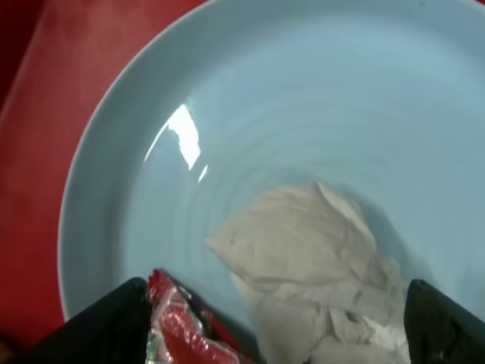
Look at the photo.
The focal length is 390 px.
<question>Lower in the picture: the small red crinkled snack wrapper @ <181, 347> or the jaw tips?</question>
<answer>The small red crinkled snack wrapper @ <181, 347> is lower in the picture.</answer>
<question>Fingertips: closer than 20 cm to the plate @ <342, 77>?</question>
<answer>Yes</answer>
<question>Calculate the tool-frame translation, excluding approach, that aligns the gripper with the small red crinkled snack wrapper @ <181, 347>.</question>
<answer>Move the gripper 3.3 cm left and 4.6 cm down.</answer>
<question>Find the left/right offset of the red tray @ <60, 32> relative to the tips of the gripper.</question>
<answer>About 9.7 cm left, I think.</answer>
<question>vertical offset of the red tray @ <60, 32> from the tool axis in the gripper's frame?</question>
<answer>The up/down offset of the red tray @ <60, 32> from the tool axis, in the gripper's own frame, is 5.0 cm up.</answer>
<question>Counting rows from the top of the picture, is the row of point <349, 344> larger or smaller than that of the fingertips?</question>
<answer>The row number is larger for point <349, 344>.</answer>
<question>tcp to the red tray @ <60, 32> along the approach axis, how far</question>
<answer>Roughly 10.5 cm ahead of the tips.</answer>
